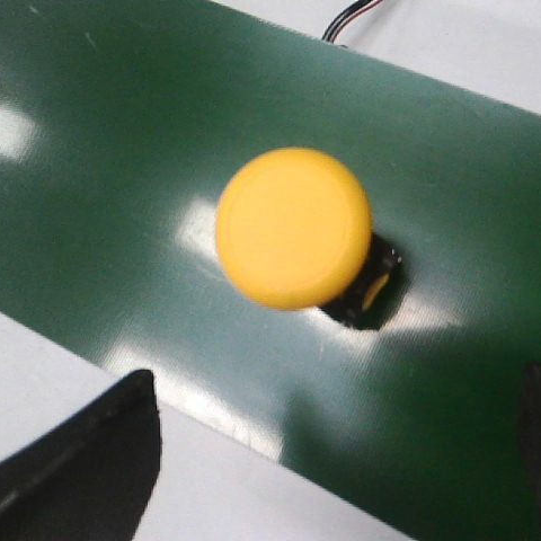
**The yellow button at (293, 225) — left of the gripper or not?**
Yep.

**In the wrist cam, what up/down offset separates the end effector's pointing axis from the yellow button at (293, 225)?**
3.5 cm up.

**Tell me how much farther the gripper must advance to line up with the yellow button at (293, 225).**
1.7 cm.

